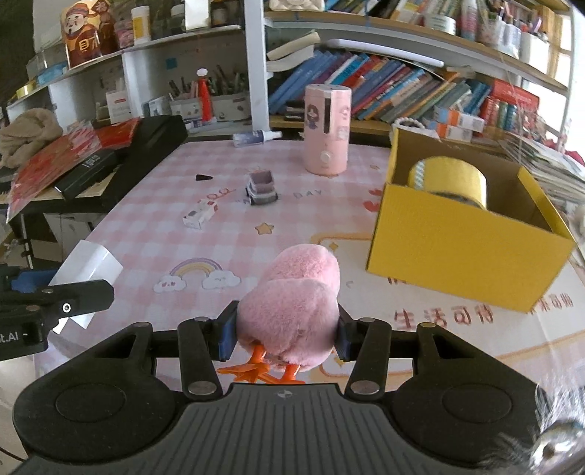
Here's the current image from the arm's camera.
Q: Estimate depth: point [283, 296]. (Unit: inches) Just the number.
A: 4.2
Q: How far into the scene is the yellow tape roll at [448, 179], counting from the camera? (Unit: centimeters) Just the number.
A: 22.9
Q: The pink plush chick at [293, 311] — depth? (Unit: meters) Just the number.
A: 0.102
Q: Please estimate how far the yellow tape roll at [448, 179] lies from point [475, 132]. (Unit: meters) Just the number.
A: 0.611
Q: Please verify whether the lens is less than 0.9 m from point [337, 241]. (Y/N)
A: Y
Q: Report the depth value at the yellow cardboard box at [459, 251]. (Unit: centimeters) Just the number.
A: 25.1
